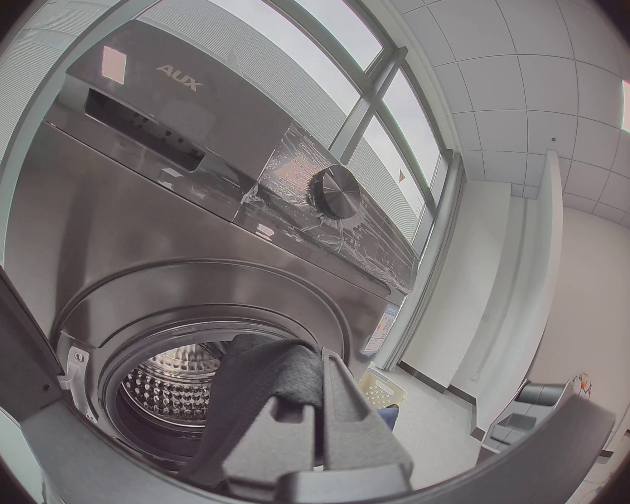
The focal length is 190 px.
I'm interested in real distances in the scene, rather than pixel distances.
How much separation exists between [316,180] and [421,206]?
212.0cm

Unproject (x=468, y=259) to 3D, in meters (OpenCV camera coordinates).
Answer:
(1.891, 0.091, 1.901)

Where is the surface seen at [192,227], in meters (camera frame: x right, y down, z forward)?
(-0.100, -0.020, 0.134)

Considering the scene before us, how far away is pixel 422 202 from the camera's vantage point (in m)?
1.876

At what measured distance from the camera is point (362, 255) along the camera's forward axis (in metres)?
0.244

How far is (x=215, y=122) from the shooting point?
0.386ft

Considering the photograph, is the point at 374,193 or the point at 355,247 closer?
the point at 355,247

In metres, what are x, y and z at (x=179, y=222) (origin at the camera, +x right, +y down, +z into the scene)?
(-0.108, -0.024, 0.127)

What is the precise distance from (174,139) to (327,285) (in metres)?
0.218

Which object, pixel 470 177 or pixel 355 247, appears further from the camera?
pixel 470 177

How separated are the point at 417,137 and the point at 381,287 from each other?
2.010 m

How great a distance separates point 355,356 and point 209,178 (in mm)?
359

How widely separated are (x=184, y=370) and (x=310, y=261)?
0.494m

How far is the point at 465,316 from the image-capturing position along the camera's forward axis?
1.712m

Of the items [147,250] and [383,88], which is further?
[383,88]

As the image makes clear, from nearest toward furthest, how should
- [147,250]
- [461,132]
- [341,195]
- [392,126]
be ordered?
[147,250] → [341,195] → [392,126] → [461,132]

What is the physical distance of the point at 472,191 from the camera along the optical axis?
209.5 cm

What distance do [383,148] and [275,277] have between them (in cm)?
148.8

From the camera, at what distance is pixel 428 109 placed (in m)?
1.545

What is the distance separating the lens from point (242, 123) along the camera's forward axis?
13.2 centimetres

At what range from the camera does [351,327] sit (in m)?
0.288

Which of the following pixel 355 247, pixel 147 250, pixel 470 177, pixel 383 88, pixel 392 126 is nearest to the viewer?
pixel 147 250

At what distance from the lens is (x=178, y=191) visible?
12.0 cm
